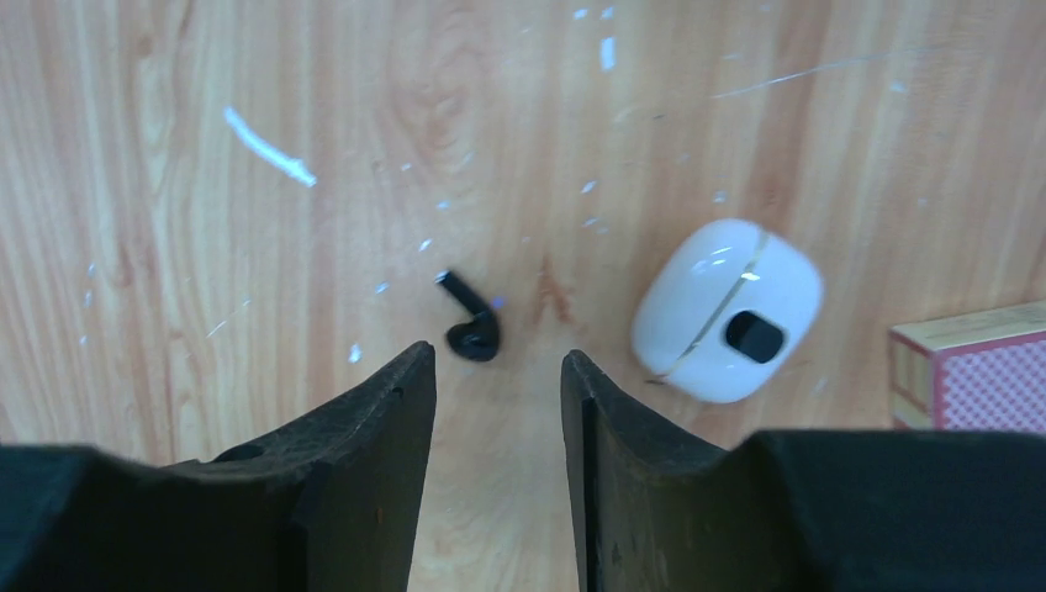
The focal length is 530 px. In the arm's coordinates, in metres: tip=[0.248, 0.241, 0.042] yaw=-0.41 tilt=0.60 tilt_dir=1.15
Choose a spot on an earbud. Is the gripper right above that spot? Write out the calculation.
Earbud: at (474, 338)
Spot straight below the gripper: (500, 325)
Gap right in the image ≈ -0.009 m
Gap up in the image ≈ -0.005 m
Image right, in the arm's axes = (cos(yaw), sin(yaw)) = (cos(-0.41), sin(-0.41)) = (0.917, -0.399)
Image up, in the arm's axes = (-sin(yaw), cos(yaw)) = (0.399, 0.917)
Move = gap right × image right + gap up × image up = -0.009 × (0.917, -0.399) + (-0.005) × (0.399, 0.917) = (-0.010, -0.001) m
New position = tip + move = (0.248, 0.241) + (-0.010, -0.001) = (0.238, 0.240) m
Distance to move = √((-0.010)² + (-0.001)²) = 0.010 m
Lined up (within 0.02 m)? 0.010 < 0.02, so yes
